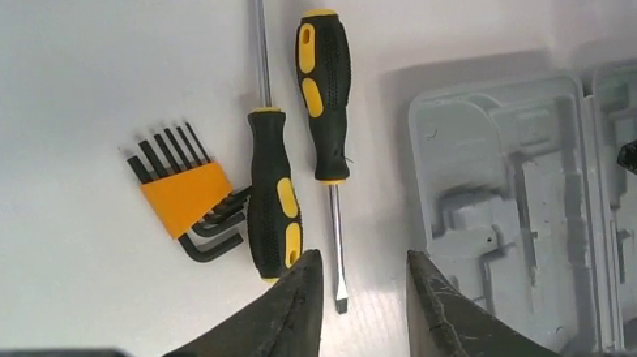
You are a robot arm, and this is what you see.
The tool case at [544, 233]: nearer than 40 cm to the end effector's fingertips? yes
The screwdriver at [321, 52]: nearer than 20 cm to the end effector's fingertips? yes
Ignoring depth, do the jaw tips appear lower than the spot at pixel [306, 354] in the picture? no
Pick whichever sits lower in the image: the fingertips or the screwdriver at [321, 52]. the fingertips
